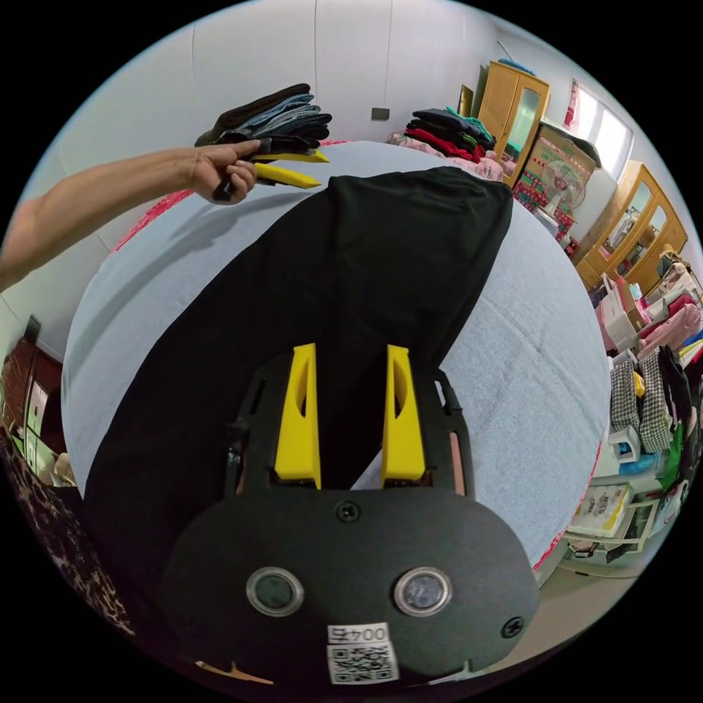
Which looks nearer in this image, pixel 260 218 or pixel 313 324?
pixel 313 324

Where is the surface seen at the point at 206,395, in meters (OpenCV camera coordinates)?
(-0.139, 0.034, 0.167)

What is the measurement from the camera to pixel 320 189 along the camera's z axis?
0.332 m

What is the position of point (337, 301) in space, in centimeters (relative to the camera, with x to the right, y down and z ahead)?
(-1.3, -6.0, 20.4)

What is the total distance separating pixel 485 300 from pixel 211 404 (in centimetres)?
34.0

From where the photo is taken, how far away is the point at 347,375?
0.180 metres

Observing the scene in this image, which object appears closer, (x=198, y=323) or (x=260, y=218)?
(x=198, y=323)

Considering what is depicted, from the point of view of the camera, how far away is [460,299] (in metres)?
0.216

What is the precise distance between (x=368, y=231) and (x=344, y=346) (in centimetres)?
17.9

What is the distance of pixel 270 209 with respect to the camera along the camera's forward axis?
30.5 centimetres

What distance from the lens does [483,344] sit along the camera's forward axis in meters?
0.205

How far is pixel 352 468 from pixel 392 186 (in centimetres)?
47.2

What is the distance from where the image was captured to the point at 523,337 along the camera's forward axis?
0.211 metres

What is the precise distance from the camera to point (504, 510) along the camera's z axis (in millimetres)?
137

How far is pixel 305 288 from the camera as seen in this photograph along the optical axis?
213mm

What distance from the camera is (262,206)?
0.314 meters

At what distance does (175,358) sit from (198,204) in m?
0.498

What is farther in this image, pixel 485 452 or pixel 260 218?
pixel 260 218

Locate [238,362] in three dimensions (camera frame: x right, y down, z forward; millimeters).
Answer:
(-108, 2, 181)

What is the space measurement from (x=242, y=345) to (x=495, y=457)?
276 mm

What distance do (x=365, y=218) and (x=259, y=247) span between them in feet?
0.518
